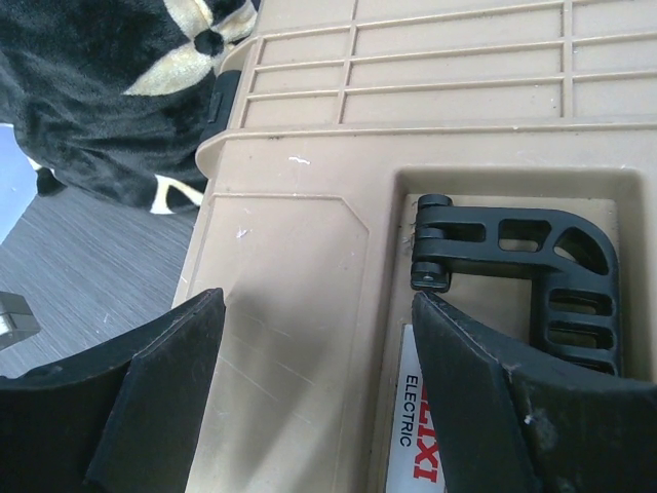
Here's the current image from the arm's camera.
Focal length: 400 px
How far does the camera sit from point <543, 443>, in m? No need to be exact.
0.06
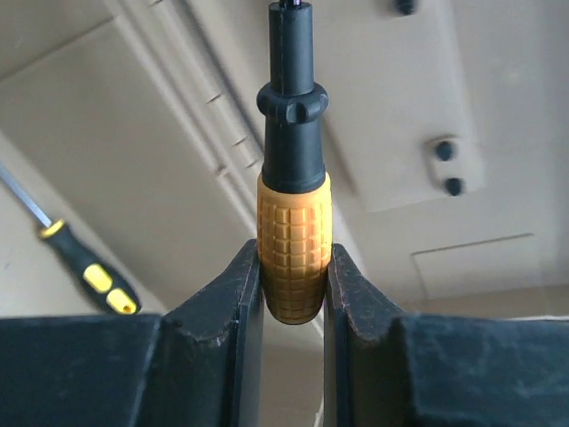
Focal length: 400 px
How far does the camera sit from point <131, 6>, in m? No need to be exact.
0.20
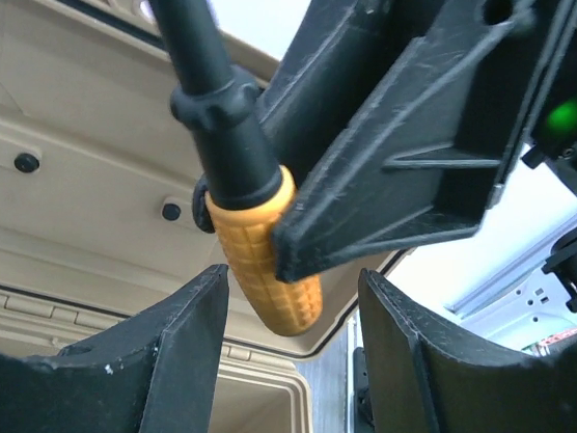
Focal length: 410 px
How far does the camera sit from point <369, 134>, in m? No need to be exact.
0.09
